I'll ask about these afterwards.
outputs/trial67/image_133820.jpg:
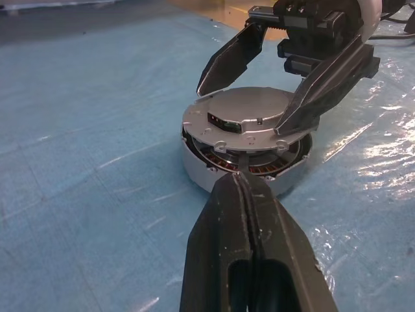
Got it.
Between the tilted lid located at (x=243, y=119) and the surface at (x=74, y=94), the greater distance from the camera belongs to the surface at (x=74, y=94).
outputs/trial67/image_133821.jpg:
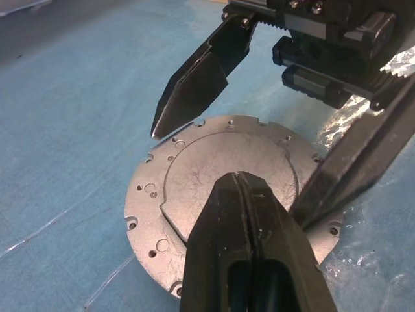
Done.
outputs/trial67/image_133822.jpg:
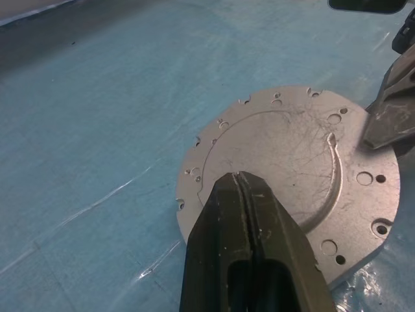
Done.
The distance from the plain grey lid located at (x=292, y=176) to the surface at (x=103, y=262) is 11.1 cm.
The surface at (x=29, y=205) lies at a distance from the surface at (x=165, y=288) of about 11.6 cm.
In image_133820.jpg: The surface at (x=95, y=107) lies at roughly 26.3 cm from the camera.
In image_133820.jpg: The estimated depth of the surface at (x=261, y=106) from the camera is 16.6 cm.
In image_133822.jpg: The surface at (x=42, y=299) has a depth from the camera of 13.1 cm.
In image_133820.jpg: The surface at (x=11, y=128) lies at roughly 23.2 cm from the camera.
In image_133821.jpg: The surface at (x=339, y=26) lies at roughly 9.1 cm from the camera.
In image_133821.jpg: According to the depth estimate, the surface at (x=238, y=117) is 13.3 cm from the camera.
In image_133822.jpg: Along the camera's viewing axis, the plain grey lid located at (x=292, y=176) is 10.7 cm out.
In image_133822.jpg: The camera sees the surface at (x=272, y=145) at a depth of 11.7 cm.
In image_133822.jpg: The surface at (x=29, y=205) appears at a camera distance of 17.2 cm.
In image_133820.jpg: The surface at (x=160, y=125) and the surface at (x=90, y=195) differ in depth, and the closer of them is the surface at (x=90, y=195).
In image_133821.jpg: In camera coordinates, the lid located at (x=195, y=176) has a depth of 11.4 cm.
